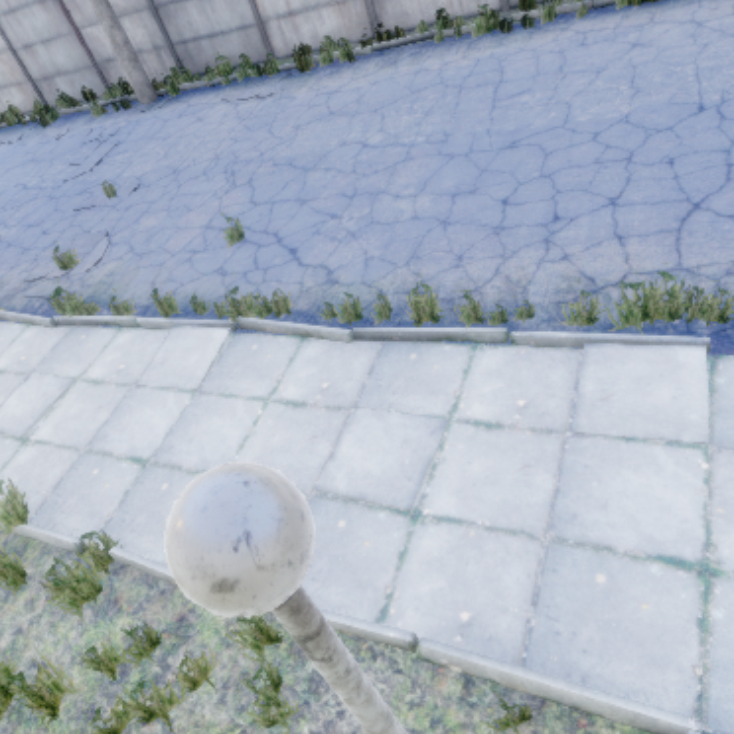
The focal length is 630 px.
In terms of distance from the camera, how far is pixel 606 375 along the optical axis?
221 inches

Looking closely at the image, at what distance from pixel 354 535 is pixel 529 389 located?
2.06 m

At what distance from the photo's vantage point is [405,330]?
21.8 ft

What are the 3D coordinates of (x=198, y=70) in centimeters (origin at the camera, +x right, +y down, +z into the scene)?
(-460, -803, 1660)

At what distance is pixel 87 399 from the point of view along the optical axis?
7.58 metres

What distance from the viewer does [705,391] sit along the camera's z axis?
5.26 m

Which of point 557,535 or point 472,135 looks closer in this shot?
point 557,535

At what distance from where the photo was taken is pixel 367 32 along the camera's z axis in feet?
47.4

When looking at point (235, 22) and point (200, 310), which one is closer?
point (200, 310)

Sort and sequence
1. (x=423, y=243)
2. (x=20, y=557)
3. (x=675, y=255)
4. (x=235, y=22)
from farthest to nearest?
(x=235, y=22), (x=423, y=243), (x=675, y=255), (x=20, y=557)

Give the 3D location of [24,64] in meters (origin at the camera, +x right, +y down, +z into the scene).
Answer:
(-10.53, -9.29, 18.41)

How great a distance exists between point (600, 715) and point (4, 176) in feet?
56.6

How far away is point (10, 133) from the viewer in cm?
1857

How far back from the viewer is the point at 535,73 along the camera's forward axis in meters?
10.6

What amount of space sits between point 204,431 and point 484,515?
10.2ft

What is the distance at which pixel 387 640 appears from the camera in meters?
4.44

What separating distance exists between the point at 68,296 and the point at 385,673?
283 inches

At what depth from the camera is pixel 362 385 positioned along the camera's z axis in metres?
6.45

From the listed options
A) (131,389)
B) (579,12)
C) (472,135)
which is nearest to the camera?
(131,389)

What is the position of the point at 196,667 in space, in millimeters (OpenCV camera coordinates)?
(-1255, 2184, 4549)

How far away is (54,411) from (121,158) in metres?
8.26

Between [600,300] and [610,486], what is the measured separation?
2170 millimetres

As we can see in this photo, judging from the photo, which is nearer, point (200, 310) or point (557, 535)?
point (557, 535)
